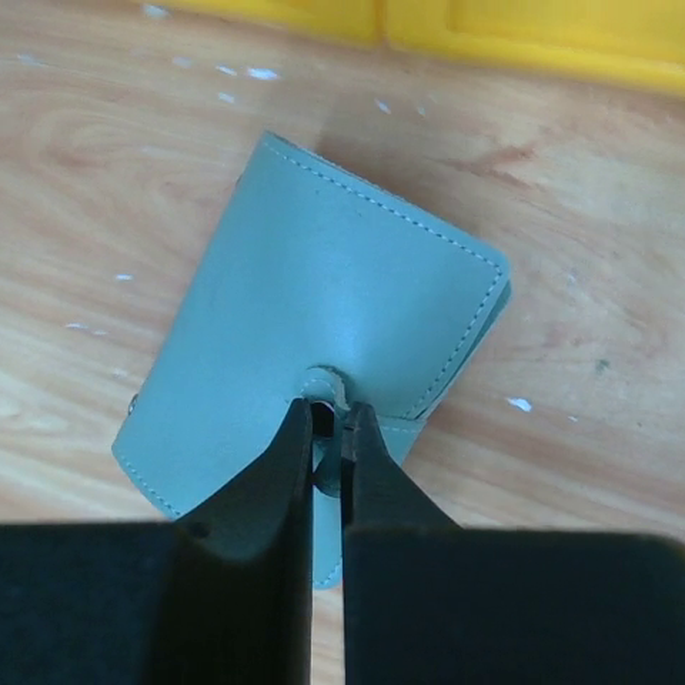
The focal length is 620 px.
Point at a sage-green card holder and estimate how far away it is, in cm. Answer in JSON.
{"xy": [344, 300], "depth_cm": 14.5}
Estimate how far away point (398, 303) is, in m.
0.142
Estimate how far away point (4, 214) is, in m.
0.206
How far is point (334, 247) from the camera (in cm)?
14.4
